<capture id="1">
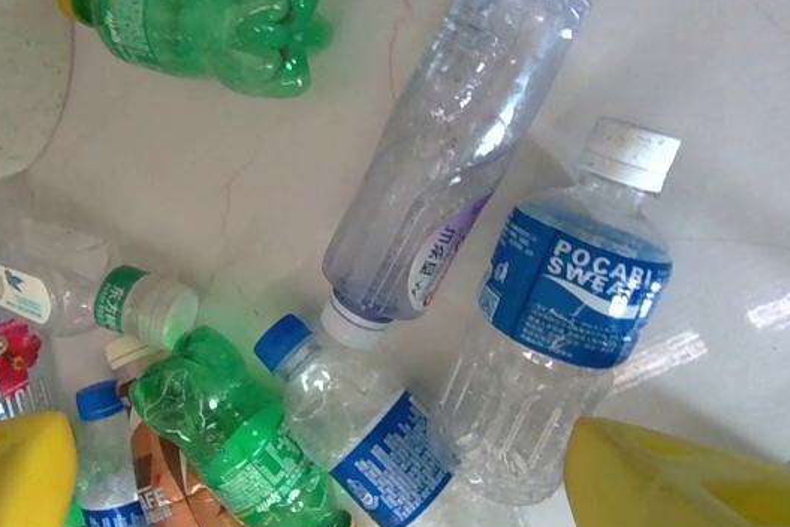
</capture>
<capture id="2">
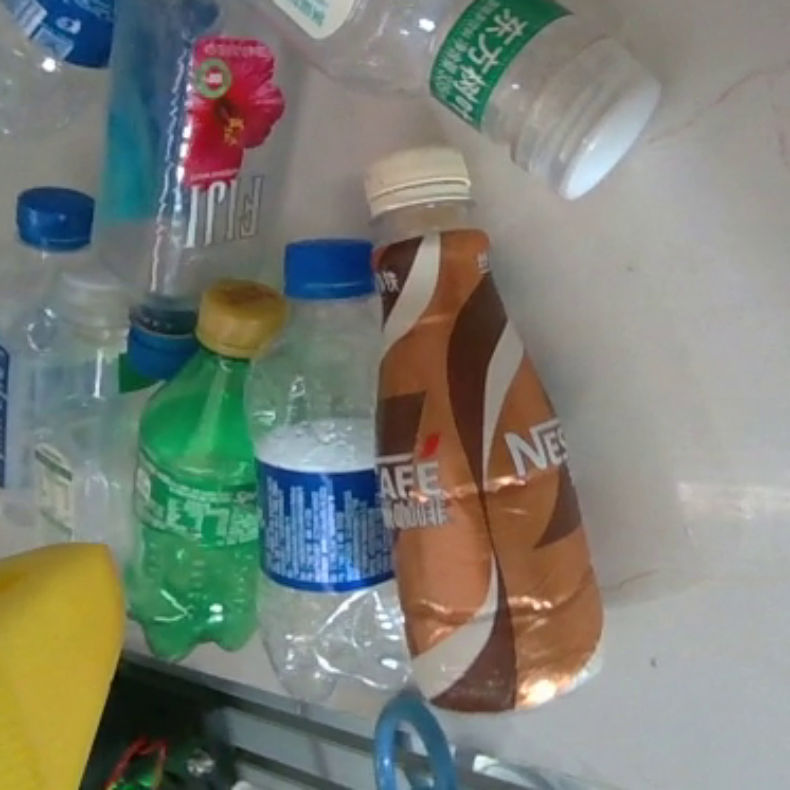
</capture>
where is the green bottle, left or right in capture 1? left
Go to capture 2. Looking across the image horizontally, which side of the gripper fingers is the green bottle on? left
